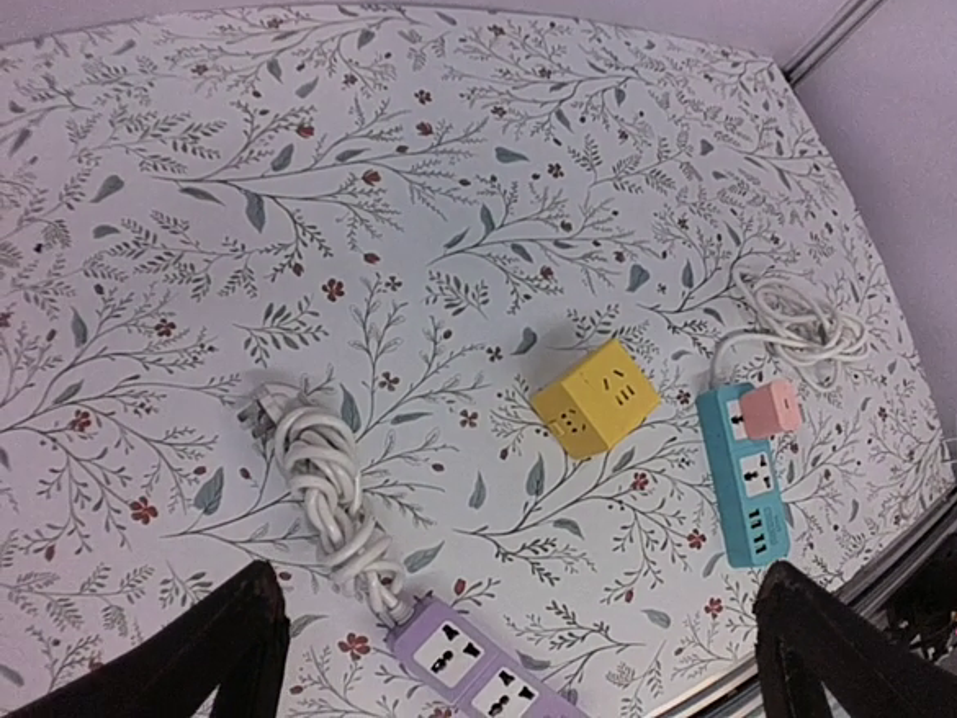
Q: which way to nudge the arm for the pink plug near column 769, row 406, left or right
A: right
Q: Up-down offset from the TCP line to the purple power strip near column 437, row 645, per the wrist camera?
A: down: 0.223 m
Q: Still short of the teal power strip near column 750, row 504 after the jaws advance 0.1 m straight ahead?
A: yes
